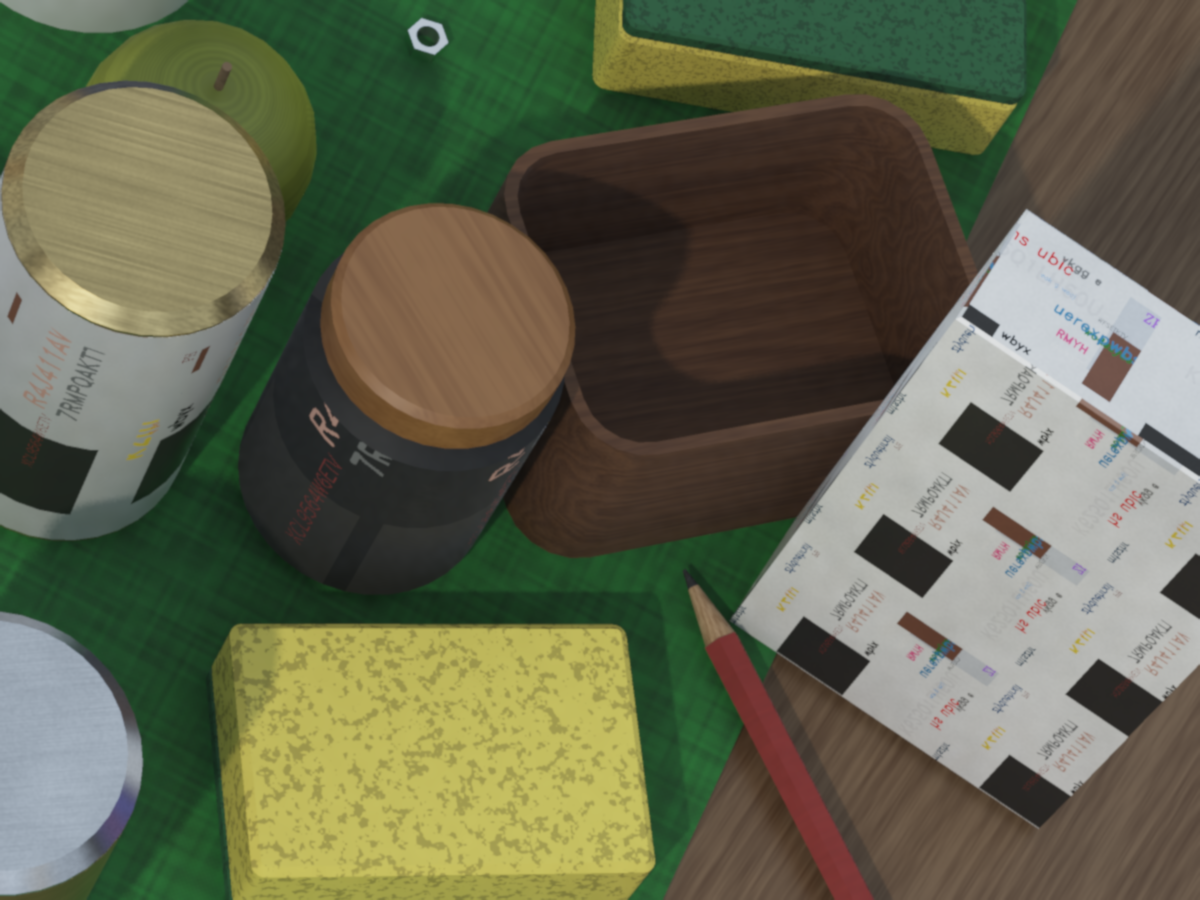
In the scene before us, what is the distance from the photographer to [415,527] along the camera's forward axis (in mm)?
1214

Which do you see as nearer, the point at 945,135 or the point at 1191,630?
the point at 1191,630

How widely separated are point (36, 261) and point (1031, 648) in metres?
0.263

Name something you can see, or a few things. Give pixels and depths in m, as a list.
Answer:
- jar [407,399]: 1.168 m
- nut [427,31]: 1.329 m

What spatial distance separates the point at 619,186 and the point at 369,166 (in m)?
0.070

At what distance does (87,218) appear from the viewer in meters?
1.139

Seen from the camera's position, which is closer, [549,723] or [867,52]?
[549,723]

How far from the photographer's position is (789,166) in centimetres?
130.7

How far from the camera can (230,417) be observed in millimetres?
1266

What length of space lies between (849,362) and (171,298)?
246 millimetres

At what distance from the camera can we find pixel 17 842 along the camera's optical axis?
1.070 metres

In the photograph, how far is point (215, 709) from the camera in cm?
122.1

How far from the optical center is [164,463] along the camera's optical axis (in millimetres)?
1213

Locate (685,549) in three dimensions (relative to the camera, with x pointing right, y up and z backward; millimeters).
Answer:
(22, -25, -1286)

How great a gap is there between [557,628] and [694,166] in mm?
134

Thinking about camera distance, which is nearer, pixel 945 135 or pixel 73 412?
pixel 73 412

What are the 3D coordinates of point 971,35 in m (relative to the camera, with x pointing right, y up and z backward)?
(0.099, 0.110, -1.337)

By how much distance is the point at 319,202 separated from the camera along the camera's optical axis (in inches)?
51.19
